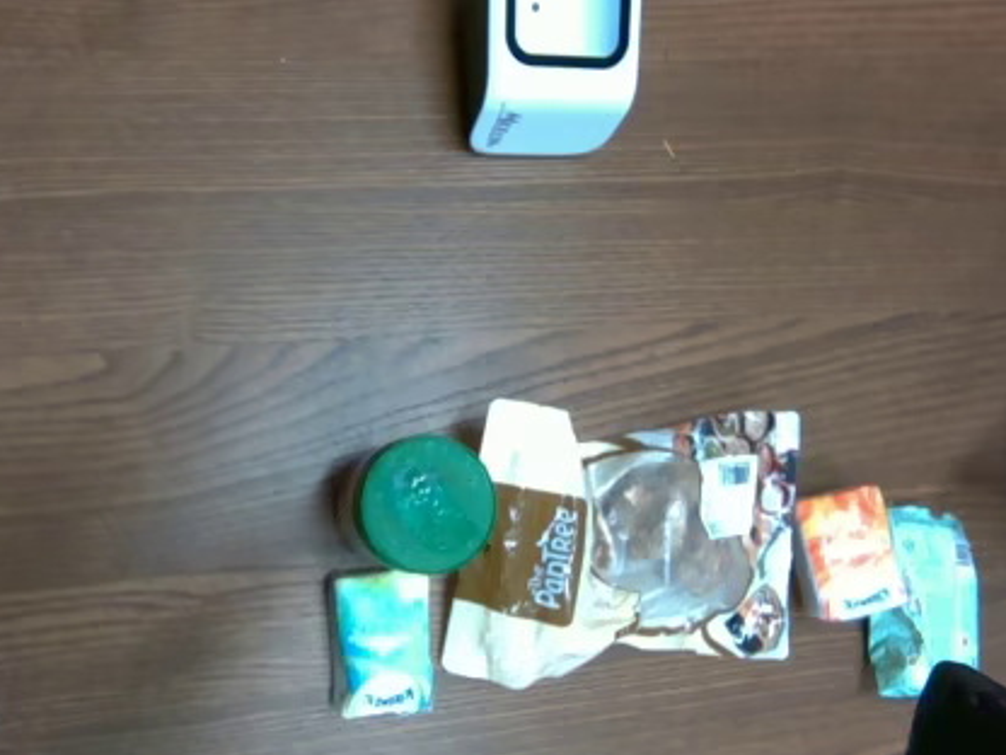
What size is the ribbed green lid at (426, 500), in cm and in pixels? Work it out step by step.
Physical span ≈ 6.3 cm
Edges: (426, 436), (426, 572)
Apparent span = 572 - 436 = 136 px
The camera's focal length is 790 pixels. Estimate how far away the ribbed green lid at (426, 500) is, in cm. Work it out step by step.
Depth = focal length · physical span / apparent span = 790 · 6.3 / 136 = 36.6 cm
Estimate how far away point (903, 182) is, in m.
0.557
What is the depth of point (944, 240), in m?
0.561
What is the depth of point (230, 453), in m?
0.435
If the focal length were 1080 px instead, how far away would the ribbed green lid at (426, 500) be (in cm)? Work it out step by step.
Depth = focal length · physical span / apparent span = 1080 · 6.3 / 136 = 50.0 cm
